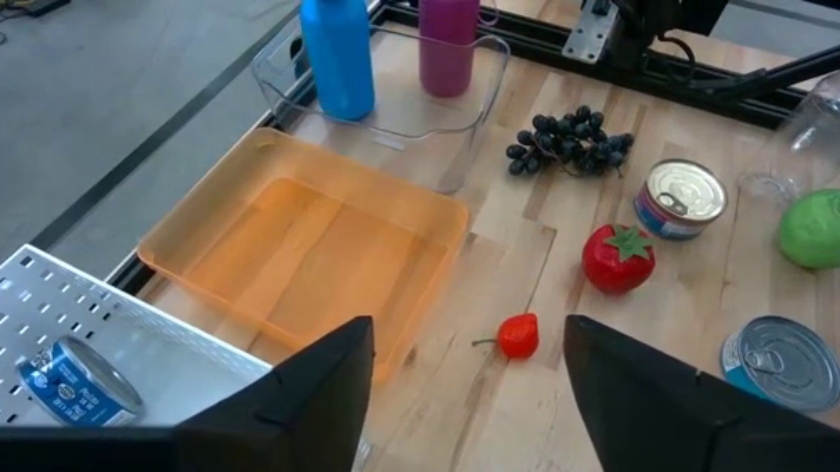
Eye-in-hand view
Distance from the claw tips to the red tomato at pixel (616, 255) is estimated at 34.2 centimetres.
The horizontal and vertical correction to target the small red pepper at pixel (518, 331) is 6.6 centimetres right and 14.5 centimetres down.
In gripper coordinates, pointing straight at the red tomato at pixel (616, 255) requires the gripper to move down.
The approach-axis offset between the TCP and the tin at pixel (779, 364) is 23.4 centimetres.
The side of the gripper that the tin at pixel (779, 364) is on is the right.
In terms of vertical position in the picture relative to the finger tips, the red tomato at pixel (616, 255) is further up.
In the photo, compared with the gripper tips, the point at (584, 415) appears lower.
